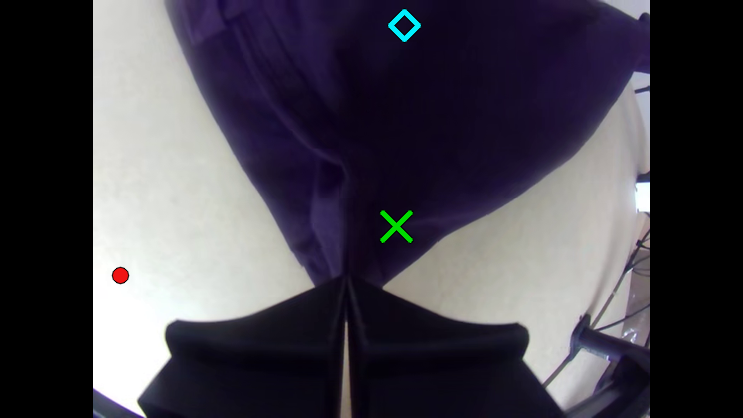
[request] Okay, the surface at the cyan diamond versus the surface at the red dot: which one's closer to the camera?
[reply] the surface at the red dot
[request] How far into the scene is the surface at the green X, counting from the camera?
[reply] 15.0 cm
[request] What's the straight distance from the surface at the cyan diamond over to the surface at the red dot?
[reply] 24.6 cm
